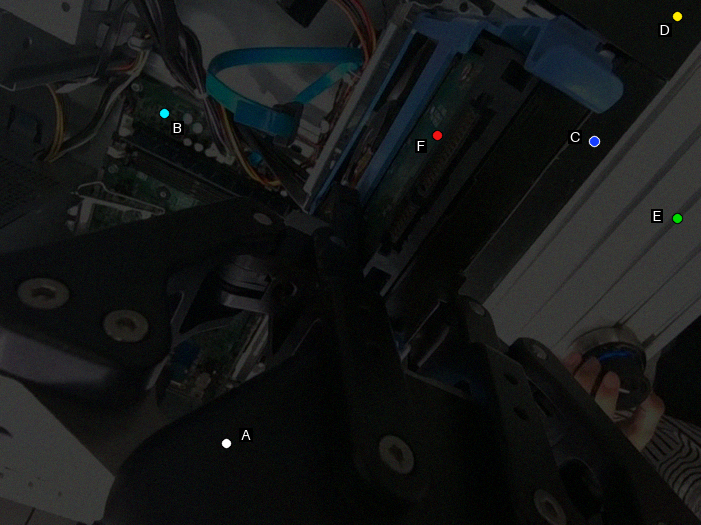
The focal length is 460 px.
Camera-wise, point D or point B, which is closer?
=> point D
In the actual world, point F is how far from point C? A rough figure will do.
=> 4 in
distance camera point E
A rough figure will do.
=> 15 in
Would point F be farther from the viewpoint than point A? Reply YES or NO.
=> YES
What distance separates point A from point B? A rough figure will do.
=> 13 in
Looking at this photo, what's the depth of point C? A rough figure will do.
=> 7 in
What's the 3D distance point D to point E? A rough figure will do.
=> 11 in
